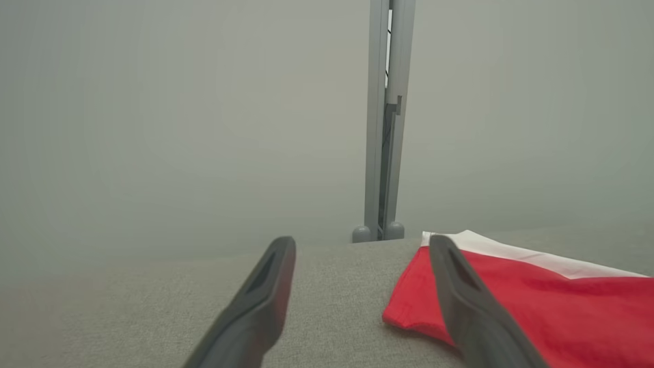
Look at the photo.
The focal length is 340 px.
From the surface at (534, 164) to the surface at (225, 62) it is 63 cm.
Along the camera's viewing axis, the surface at (534, 164) is 69 cm out.
By my estimate, the surface at (225, 62) is 59 cm from the camera.
By my estimate, the surface at (350, 298) is 31 cm from the camera.
